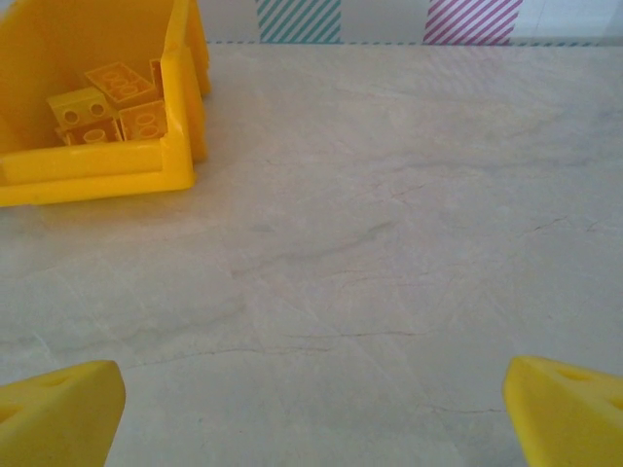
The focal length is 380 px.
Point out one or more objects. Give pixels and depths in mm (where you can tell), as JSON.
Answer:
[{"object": "studded bricks", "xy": [107, 97]}, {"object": "yellow bin", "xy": [180, 88], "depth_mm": 204}]

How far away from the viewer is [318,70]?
351 millimetres

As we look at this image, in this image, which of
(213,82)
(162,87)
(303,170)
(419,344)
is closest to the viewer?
(419,344)

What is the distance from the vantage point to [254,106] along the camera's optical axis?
31.4cm

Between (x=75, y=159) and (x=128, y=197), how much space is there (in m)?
0.045

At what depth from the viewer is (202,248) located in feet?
0.706

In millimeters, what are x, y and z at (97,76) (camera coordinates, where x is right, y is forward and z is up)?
(-169, 306, 128)

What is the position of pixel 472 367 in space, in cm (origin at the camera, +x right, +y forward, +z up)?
(7.2, 16.5, -5.8)

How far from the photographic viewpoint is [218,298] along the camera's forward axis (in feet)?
0.635

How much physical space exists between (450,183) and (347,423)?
0.161 m

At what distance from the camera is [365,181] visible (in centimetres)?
24.7

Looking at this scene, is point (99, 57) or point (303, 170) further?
point (99, 57)

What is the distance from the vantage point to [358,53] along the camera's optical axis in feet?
1.223

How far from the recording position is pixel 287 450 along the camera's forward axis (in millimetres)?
147

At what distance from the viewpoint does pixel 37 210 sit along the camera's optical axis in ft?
0.790

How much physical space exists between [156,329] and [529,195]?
22.7 cm

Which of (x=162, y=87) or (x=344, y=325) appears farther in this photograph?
(x=162, y=87)

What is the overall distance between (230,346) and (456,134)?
0.217m
